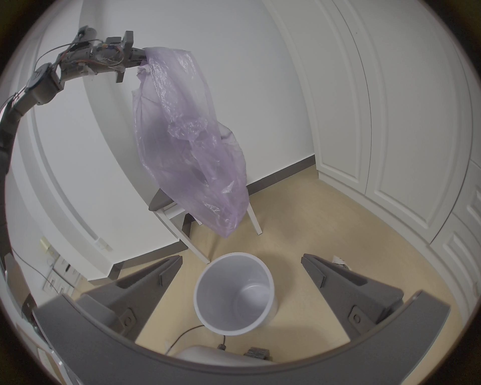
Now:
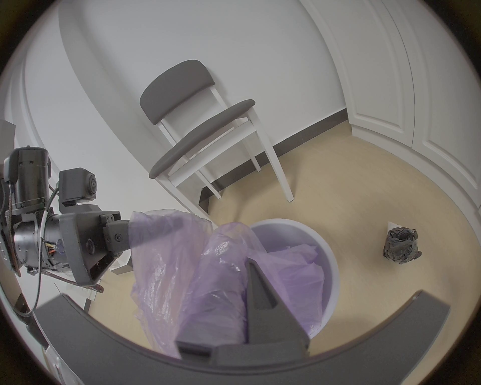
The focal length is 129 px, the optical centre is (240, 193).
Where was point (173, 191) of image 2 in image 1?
[167, 222]
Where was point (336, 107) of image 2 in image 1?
[307, 153]
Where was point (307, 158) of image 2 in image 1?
[278, 197]
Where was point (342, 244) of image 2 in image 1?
[295, 271]
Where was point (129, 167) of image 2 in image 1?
[125, 191]
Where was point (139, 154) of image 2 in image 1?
[136, 181]
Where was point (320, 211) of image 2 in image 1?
[281, 244]
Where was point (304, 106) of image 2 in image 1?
[280, 151]
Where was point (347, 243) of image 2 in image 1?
[299, 270]
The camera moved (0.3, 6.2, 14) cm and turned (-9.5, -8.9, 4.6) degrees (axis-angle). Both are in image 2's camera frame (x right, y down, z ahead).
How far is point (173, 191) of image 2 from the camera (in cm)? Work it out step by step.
Match in image 1: (167, 222)
Lens distortion: too large to triangulate
Estimated depth ≈ 39.9 cm
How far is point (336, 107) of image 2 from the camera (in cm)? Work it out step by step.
Match in image 1: (307, 153)
Lens distortion: too large to triangulate
Estimated depth ≈ 69.1 cm
